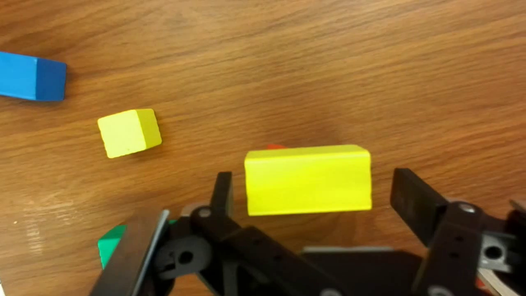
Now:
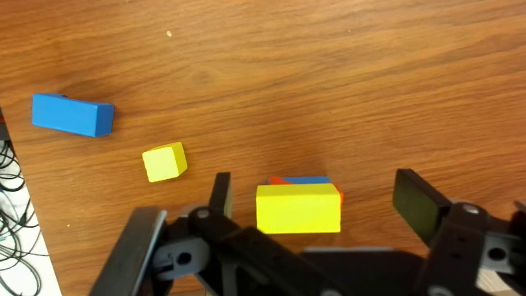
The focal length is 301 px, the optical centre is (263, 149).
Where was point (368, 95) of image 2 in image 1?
[394, 36]
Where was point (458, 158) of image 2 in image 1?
[517, 117]
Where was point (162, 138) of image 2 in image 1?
[129, 105]
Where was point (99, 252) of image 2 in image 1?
[54, 256]
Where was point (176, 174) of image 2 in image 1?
[144, 147]
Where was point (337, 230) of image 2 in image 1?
[367, 207]
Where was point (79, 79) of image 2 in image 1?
[21, 32]
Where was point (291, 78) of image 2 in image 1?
[293, 18]
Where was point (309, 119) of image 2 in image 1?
[317, 72]
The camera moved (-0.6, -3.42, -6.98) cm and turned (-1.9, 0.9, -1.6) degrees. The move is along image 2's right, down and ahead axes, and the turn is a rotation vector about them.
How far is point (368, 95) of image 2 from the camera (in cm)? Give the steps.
Match in image 1: (394, 36)
Lens distortion: small
With the camera's turn undone = (394, 36) rotated by (1.9, -0.9, 1.6) degrees = (393, 29)
Disparity in y = 29 - 95 = -66 px
Pixels from centre = 29 - 149 = -120 px
Depth = (focal length * move down - pixels from centre * move ahead) / disparity = (301 * (-3.42) - (-120) * (-6.98)) / (-66) = (-1029.42 - 837.6) / (-66) = -1867.02 / (-66) = 28.3 cm
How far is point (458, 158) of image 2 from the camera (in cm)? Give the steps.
Match in image 1: (517, 117)
Lens distortion: small
With the camera's turn undone = (517, 117) rotated by (1.9, -0.9, 1.6) degrees = (511, 114)
Disparity in x = 511 - 458 = 53 px
Pixels from centre = 511 - 263 = 248 px
Depth = (focal length * move right - pixels from centre * move ahead) / disparity = (301 * (-0.6) - 248 * (-6.98)) / 53 = (-180.6 - (-1731.04)) / 53 = 1550.44 / 53 = 29.3 cm
